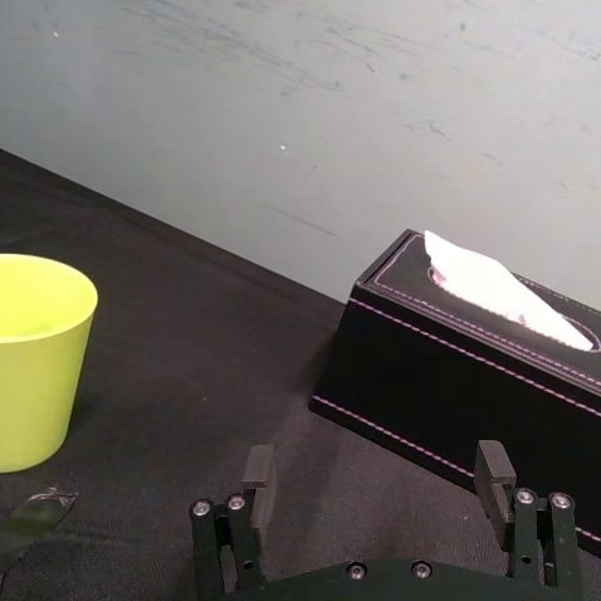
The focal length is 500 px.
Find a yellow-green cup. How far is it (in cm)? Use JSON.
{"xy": [14, 312], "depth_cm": 22.6}
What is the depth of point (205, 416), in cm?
28.4
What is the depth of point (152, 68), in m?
0.70
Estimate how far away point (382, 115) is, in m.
0.62
